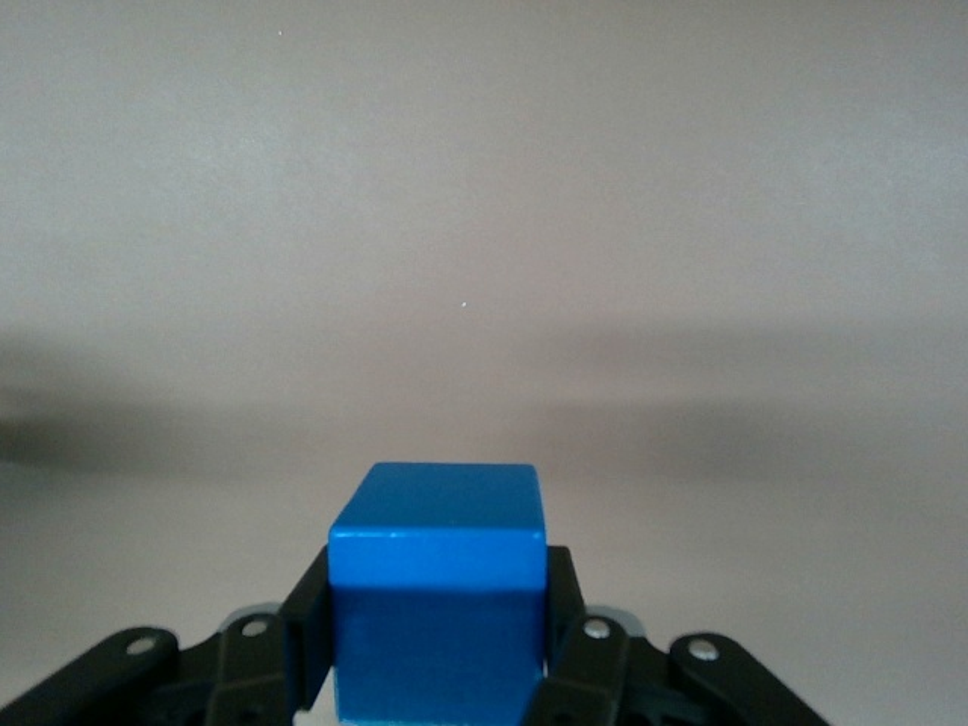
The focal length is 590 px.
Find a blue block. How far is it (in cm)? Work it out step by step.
Pixel: (439, 551)
Endpoints: (331, 592), (543, 595)
Apparent span = sqrt((543 - 331)**2 + (595 - 592)**2) = 212 px
Real span ~ 4.9 cm
Distance from the camera = focal length * real span / apparent span = 590 * 4.9 / 212 = 13.6 cm
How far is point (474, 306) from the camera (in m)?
0.411
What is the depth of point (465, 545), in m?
0.131
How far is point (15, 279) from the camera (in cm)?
41.7
